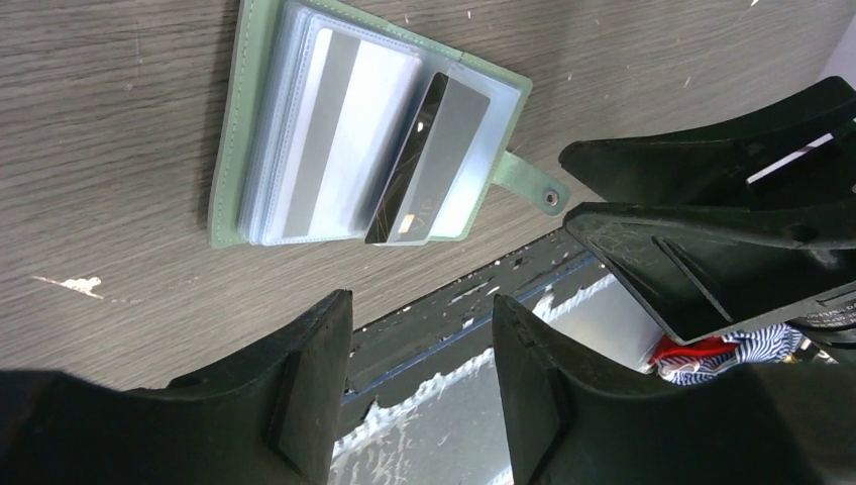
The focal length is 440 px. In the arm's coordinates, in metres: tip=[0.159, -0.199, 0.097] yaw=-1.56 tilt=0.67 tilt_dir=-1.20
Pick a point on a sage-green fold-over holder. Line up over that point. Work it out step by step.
Sage-green fold-over holder: pixel (515, 176)
Spot straight below the gripper: (328, 209)
Error right in the image ≈ 0.126 m
Error up in the image ≈ -0.026 m (measured parallel to the ground, though from here the point appears above the landing spot)
Image right, in the arm's axes = (cos(yaw), sin(yaw)) = (cos(-1.56), sin(-1.56)) = (0.011, -1.000)
Image up, in the arm's axes = (-sin(yaw), cos(yaw)) = (1.000, 0.011)
Move = error right × image right + error up × image up = 0.126 × (0.011, -1.000) + (-0.026) × (1.000, 0.011) = (-0.025, -0.126) m
New position = tip + move = (0.159, -0.199) + (-0.025, -0.126) = (0.134, -0.325) m
Length of the move = √((-0.025)² + (-0.126)²) = 0.128 m
Lined up already (within 0.02 m)? 0.128 ≥ 0.02, so no
